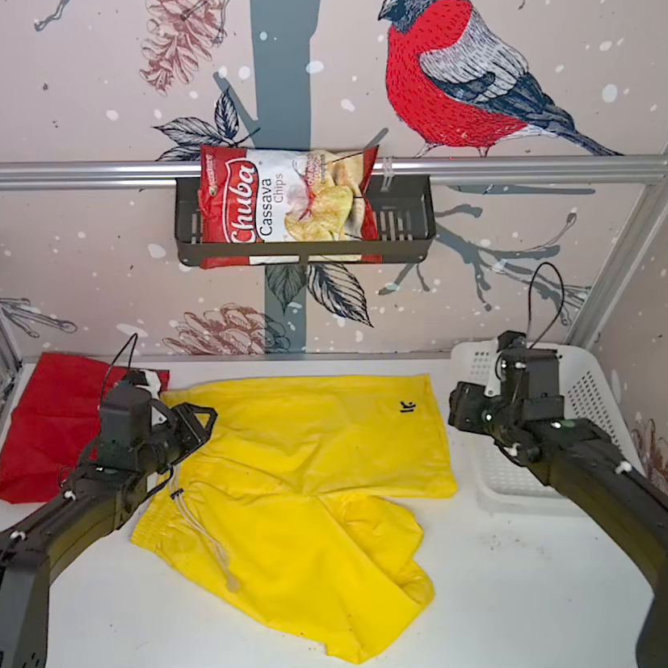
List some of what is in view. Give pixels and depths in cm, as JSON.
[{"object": "red cassava chips bag", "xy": [249, 196], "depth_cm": 91.0}, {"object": "horizontal aluminium frame bar", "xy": [510, 173], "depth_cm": 96.7}]
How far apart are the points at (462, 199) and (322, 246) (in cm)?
31.5
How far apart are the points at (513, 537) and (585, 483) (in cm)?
41.4
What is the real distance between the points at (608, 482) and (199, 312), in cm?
84.5
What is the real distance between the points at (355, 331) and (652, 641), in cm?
86.2
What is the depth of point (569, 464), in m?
0.608
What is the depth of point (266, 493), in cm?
100.4
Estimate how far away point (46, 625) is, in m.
0.501
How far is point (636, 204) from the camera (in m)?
1.022
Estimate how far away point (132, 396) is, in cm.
73.7
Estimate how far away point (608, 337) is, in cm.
120.2
